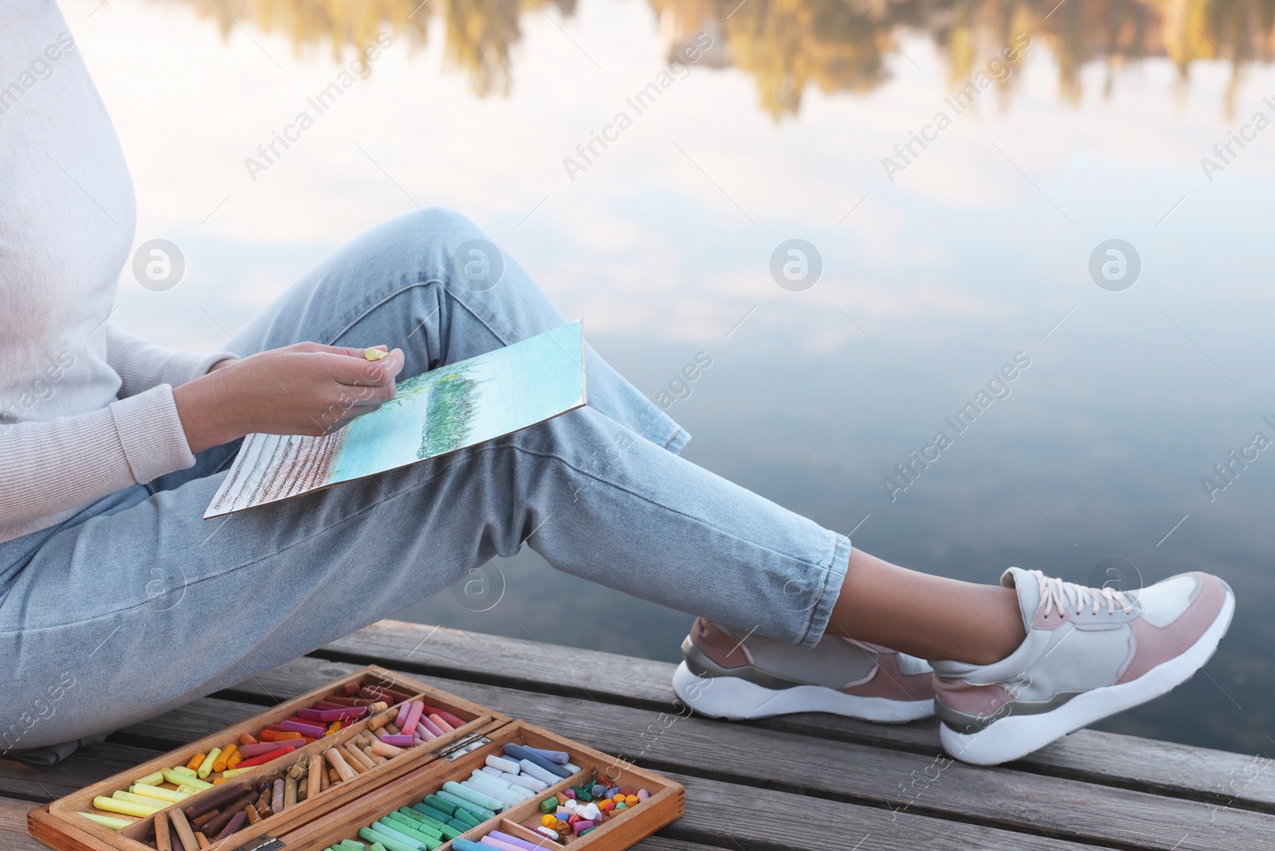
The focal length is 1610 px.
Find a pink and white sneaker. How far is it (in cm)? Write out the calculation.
Location: (1079, 659)
Edge pixels: (941, 723), (1232, 593)
Apparent size = √((1232 − 941)² + (723 − 593)²) = 319 px
True size ≈ 26.2 cm
Distance from the camera = focal length × true size / apparent size = 1610 × 26.2 / 319 = 132.2 cm
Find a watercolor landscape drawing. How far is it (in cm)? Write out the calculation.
Location: (418, 421)
Edge pixels: (204, 513), (582, 360)
Apparent size = √((582 − 204)² + (513 − 360)²) = 408 px
True size ≈ 29.3 cm
Distance from the camera = focal length × true size / apparent size = 1610 × 29.3 / 408 = 115.6 cm
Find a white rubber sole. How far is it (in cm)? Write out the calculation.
Location: (1084, 704)
Edge pixels: (956, 758), (1234, 612)
Apparent size = √((1234 − 956)² + (758 − 612)²) = 314 px
True size ≈ 25.9 cm
Distance from the camera = focal length × true size / apparent size = 1610 × 25.9 / 314 = 132.8 cm
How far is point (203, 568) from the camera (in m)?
1.154
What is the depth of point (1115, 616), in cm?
133.9
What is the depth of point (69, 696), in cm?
115.4
